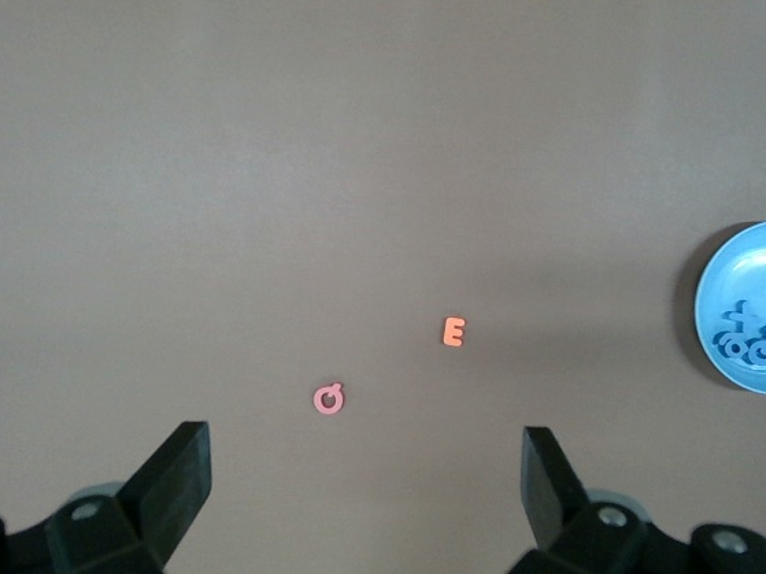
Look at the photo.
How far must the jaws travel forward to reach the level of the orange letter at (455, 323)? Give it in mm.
437mm

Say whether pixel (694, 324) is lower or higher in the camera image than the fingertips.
higher

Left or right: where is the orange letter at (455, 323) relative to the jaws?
right

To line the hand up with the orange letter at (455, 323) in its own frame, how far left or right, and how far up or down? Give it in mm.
right: 72mm, down: 59mm

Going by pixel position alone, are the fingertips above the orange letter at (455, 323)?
no

